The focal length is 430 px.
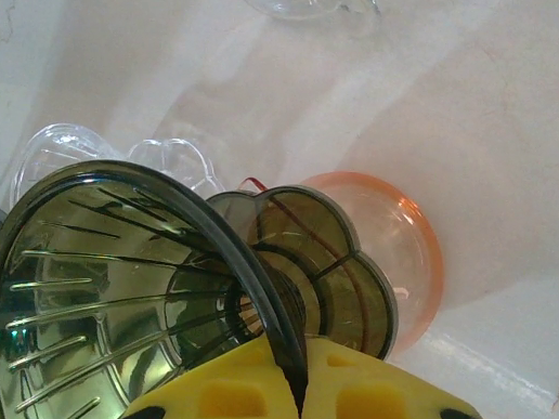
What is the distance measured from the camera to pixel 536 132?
191mm

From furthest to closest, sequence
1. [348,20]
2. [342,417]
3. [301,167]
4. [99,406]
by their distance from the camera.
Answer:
1. [301,167]
2. [348,20]
3. [99,406]
4. [342,417]

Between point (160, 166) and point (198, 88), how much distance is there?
61 millimetres

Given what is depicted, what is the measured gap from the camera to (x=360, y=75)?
22.8cm

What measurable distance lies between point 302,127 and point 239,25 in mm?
76

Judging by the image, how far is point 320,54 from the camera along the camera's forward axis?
0.778 feet

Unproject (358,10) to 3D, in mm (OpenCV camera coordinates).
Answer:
(42, -106, 224)

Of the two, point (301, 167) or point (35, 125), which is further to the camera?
point (35, 125)

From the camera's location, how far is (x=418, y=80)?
0.213 m

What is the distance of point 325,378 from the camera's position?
72 millimetres

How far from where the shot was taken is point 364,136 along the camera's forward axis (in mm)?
231

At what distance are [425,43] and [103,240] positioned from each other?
6.91 inches

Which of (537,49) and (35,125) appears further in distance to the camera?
(35,125)

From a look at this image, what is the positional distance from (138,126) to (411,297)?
22.0 cm

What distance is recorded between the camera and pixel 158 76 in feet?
0.970

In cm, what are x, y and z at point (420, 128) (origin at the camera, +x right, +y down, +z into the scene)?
(7.3, -4.2, 21.6)

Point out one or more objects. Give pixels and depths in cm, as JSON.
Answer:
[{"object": "olive-green ribbed plastic dripper", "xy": [115, 306], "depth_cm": 13.9}, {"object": "translucent orange cup", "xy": [412, 257], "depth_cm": 22.3}]

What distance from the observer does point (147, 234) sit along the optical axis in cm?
13.4
